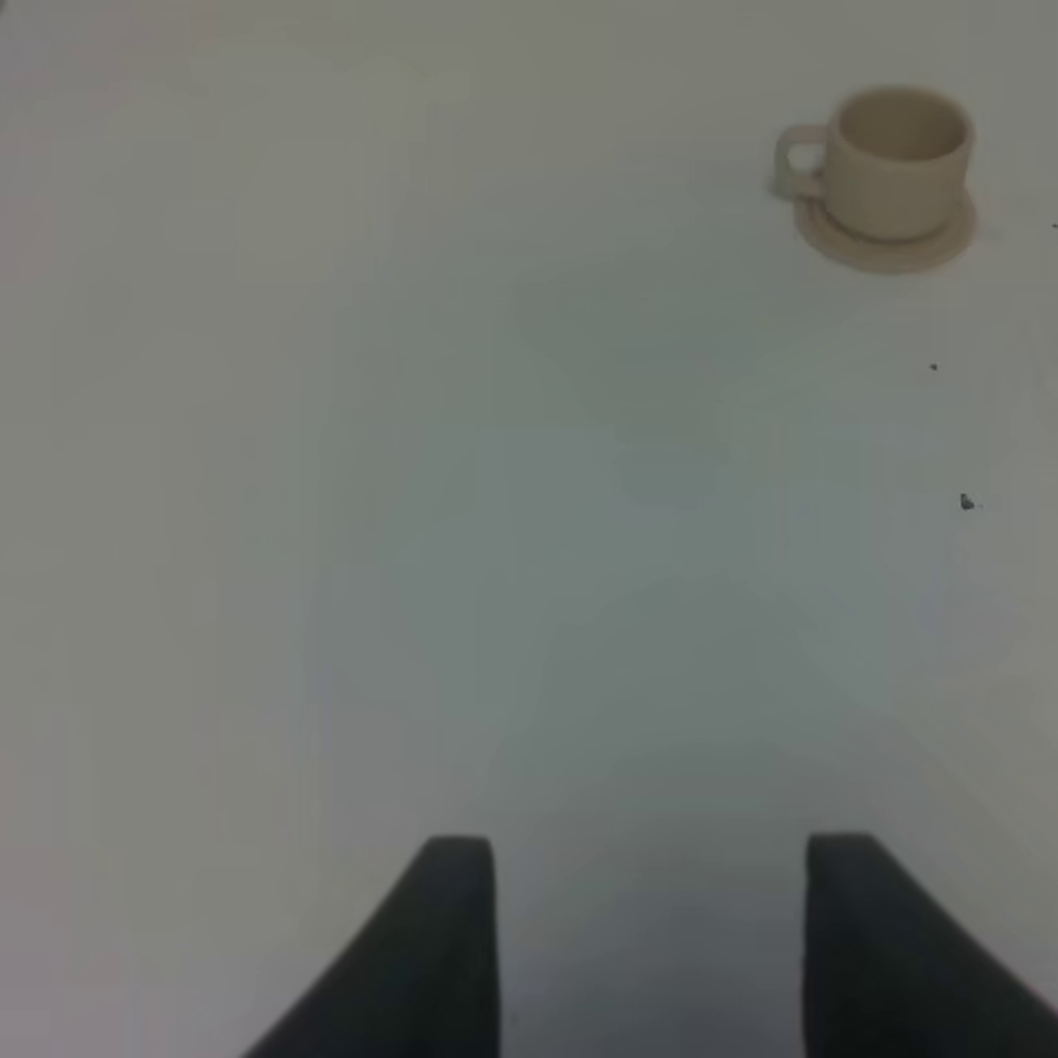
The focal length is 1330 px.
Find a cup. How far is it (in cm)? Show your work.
Location: (895, 144)
Edges: (875, 89), (875, 241)
Span in the image = 241 − 89 = 152 px
True span ≈ 6.0 cm
Depth = focal length × true span ÷ span in the image = 1330 × 6.0 ÷ 152 = 52.5 cm
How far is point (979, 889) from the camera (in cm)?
37.1
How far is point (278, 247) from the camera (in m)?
0.544
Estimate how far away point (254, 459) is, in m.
0.474
